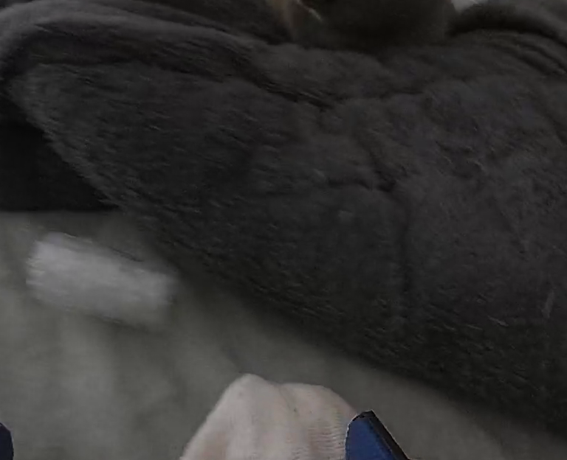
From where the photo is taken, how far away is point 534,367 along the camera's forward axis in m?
0.160

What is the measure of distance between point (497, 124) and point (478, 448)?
0.150 meters

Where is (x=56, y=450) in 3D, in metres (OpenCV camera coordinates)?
(-0.079, 0.078, 0.133)

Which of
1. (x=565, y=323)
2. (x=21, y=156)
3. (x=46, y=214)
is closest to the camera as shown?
(x=565, y=323)

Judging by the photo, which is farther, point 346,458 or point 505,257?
point 505,257

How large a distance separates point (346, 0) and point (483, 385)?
8.85 inches

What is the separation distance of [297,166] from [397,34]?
0.493 ft

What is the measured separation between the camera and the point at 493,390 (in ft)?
0.556

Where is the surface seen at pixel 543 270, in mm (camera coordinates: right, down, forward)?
(108, 12, 163)

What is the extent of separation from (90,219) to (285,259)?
126mm

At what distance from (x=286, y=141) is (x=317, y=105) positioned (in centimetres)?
5.4

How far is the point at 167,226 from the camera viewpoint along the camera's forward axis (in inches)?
7.15

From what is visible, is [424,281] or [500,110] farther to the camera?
[500,110]

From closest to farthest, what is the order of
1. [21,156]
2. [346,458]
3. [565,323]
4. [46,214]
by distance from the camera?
[346,458], [565,323], [21,156], [46,214]

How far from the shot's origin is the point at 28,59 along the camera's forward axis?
0.167 m

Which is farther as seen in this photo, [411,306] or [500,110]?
[500,110]

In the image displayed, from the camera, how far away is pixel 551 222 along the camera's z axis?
0.173 m

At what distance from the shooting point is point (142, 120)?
0.569ft

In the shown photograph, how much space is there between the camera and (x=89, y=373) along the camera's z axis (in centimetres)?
16.2

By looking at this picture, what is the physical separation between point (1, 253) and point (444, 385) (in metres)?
0.227

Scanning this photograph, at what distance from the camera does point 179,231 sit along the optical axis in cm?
18.1

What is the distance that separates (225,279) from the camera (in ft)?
0.615

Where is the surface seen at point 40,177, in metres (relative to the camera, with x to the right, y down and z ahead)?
(-0.131, -0.033, 0.223)
